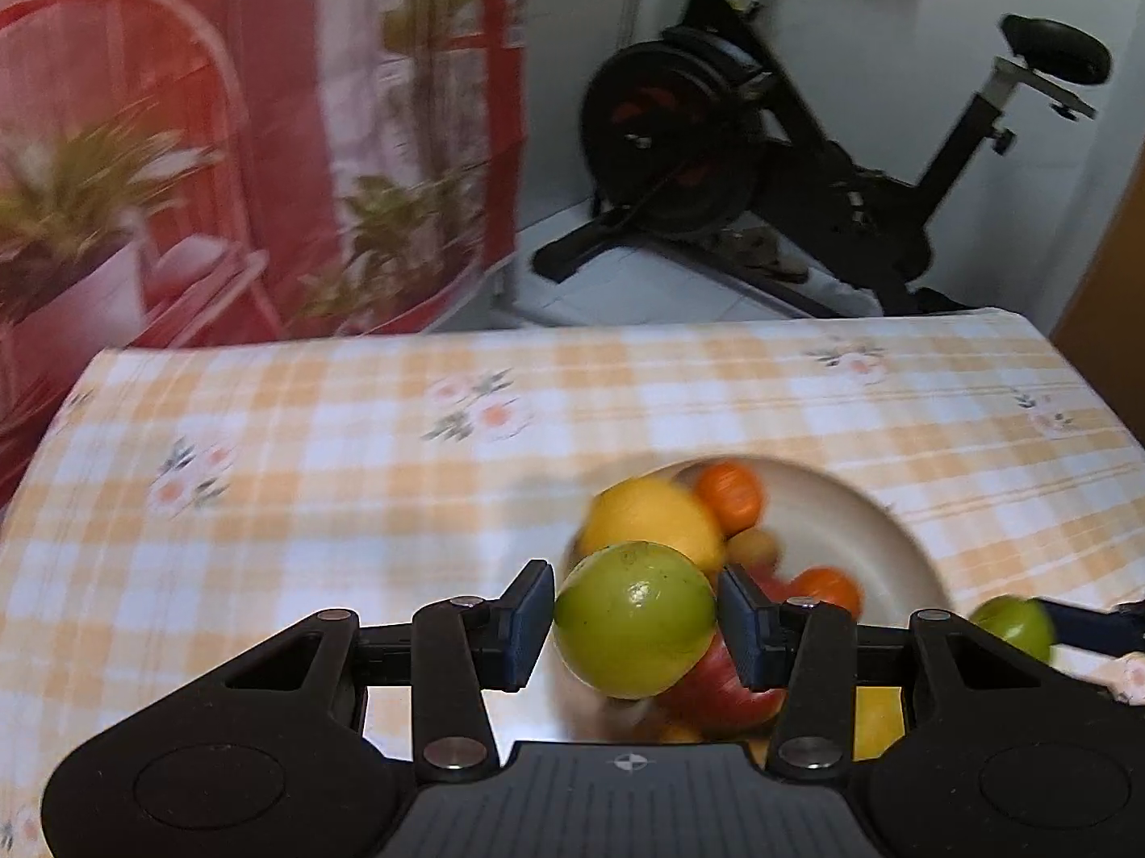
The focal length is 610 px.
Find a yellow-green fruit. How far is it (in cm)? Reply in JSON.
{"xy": [634, 609], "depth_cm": 13.7}
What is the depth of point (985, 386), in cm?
43.7
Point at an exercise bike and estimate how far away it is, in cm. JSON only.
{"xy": [679, 150], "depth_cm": 120.3}
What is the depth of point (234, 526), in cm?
27.8
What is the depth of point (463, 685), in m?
0.074
